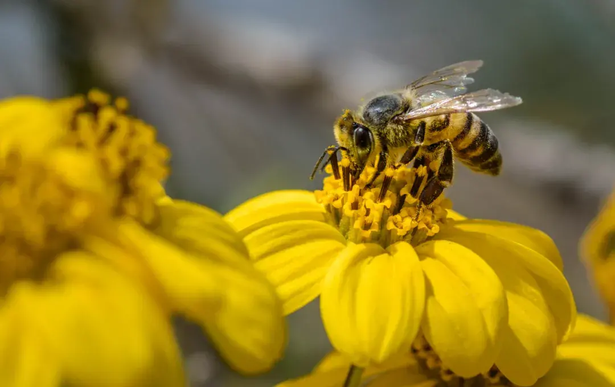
Question: How far away does the yellow petal @ (212, 291) sit from the point where this was shot? Use millimeters. A rough figure will do. Tell me briefly.
Answer: The camera sees the yellow petal @ (212, 291) at a depth of 47 mm.

Question: What is the maximum extent of the bee? Use millimeters. A rough figure will do. Tell me briefly.
Answer: The overall length of the bee works out to 15 mm.

Question: Give me the range from the camera to the bee. Use millimeters. A rough figure will do. Tell me briefly.
Answer: Measured from the camera, the bee is 67 mm away.

Question: Sanity check: how long is the yellow petal @ (212, 291) really? Use millimeters. A rough figure will do. Tell me briefly.
Answer: The physical length of the yellow petal @ (212, 291) comes to roughly 11 mm.

Question: What distance separates the flower center disc @ (122, 152) from the camera? Use millimeters. A rough figure will do. Tell me briefly.
Answer: The flower center disc @ (122, 152) is at a depth of 52 mm.

